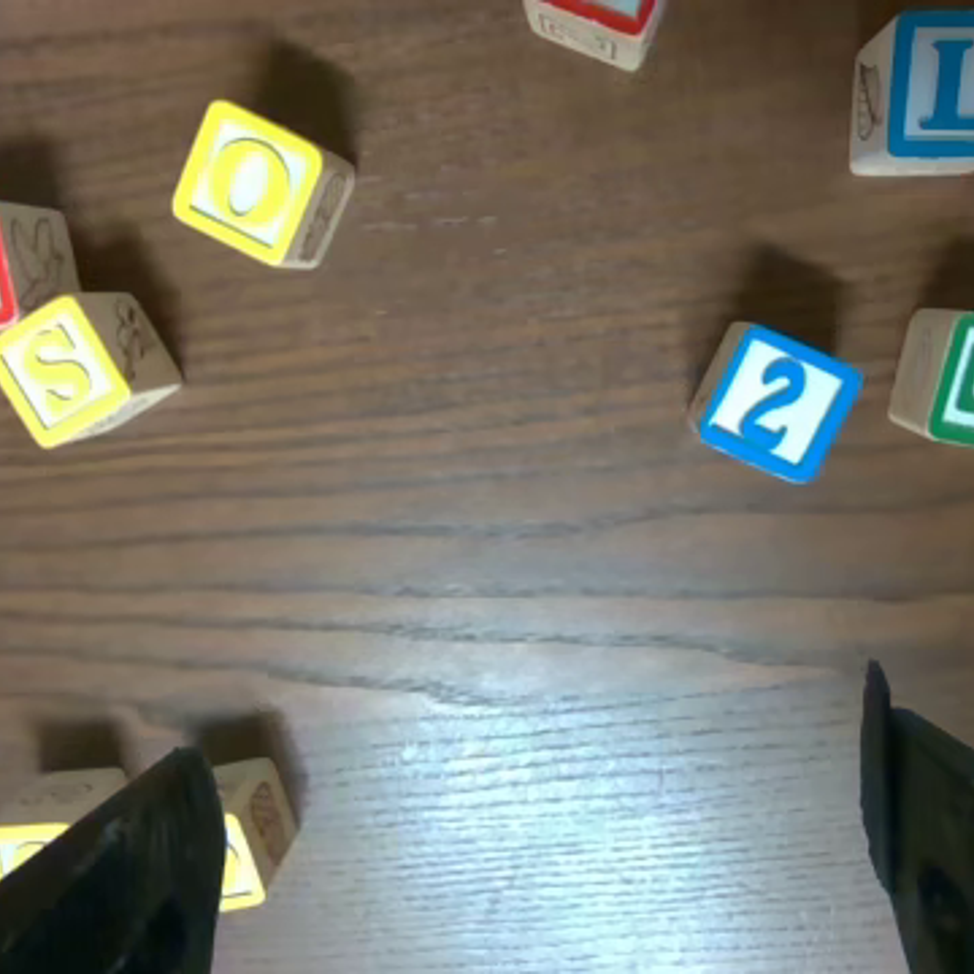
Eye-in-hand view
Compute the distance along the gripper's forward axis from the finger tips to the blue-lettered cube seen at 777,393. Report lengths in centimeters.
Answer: 12.3 centimeters
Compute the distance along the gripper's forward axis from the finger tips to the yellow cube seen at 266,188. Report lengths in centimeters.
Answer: 14.2 centimeters
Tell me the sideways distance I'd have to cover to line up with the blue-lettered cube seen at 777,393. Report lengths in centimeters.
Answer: Right by 6.0 centimeters
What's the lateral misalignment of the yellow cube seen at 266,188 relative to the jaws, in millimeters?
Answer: Left by 60 millimeters
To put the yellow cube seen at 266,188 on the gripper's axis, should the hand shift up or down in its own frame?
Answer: Up
